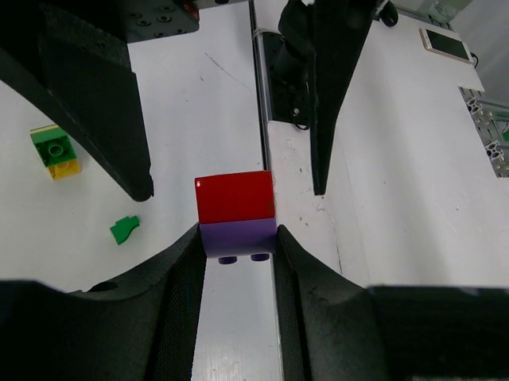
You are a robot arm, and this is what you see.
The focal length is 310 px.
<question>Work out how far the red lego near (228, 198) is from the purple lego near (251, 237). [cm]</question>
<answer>1.9 cm</answer>
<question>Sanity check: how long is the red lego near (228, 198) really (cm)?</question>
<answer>3.1 cm</answer>
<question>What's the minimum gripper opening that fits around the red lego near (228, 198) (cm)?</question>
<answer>1.9 cm</answer>
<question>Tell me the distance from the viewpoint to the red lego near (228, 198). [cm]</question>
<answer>12.8 cm</answer>
